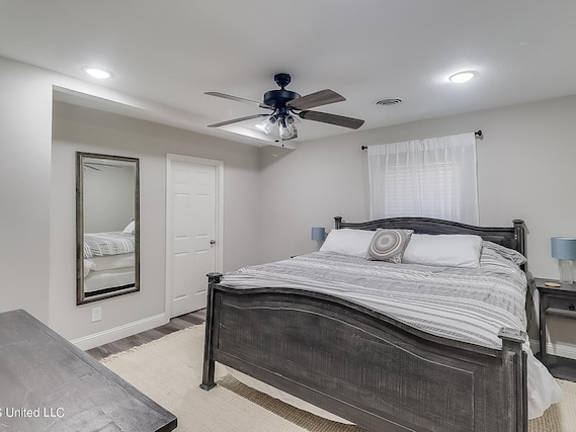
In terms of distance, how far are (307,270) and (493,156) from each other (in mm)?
2332

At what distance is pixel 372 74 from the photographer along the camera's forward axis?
8.25ft

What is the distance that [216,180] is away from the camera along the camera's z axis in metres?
4.63

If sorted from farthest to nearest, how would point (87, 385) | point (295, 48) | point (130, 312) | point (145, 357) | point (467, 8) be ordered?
point (130, 312) > point (145, 357) > point (295, 48) > point (467, 8) > point (87, 385)

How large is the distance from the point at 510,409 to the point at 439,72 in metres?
2.26

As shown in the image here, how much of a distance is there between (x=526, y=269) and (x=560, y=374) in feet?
3.03

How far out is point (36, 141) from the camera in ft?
8.35

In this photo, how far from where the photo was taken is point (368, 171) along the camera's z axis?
4100 millimetres

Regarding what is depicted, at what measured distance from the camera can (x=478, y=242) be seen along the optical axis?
9.61 feet

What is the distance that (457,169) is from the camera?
3.45m

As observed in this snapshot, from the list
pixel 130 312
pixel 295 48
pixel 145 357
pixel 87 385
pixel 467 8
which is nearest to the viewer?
pixel 87 385

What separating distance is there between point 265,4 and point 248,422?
2482 millimetres

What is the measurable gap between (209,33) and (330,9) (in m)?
0.76

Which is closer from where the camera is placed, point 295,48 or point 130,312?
point 295,48

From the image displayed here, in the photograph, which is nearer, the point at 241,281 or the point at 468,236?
the point at 241,281

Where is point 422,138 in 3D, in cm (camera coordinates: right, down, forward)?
(159, -92, 374)

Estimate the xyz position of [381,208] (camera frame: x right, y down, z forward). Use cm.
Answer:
(117, -9, 397)

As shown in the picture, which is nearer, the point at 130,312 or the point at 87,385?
the point at 87,385

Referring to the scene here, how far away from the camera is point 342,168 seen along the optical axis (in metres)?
4.40

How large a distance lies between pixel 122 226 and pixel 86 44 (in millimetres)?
1919

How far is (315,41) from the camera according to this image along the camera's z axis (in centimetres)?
204

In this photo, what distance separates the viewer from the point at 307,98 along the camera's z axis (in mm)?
2098

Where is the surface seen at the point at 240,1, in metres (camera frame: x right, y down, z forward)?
(-0.24, -1.10, 1.67)
